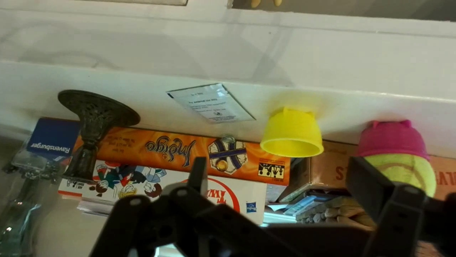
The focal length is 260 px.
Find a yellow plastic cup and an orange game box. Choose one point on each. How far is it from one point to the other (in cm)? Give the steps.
Yellow plastic cup: at (292, 137), depth: about 22.8 cm
Orange game box: at (135, 146), depth: about 36.2 cm
Offset in the image plane: about 18.6 cm
Depth offset = 36.2 - 22.8 = 13.4 cm
Total distance = sqrt(offset in the image plane^2 + depth offset^2) = sqrt(18.6^2 + 13.4^2) = 22.9 cm
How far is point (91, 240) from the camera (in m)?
0.61
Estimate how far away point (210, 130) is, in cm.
33.8
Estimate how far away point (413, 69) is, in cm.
21.0
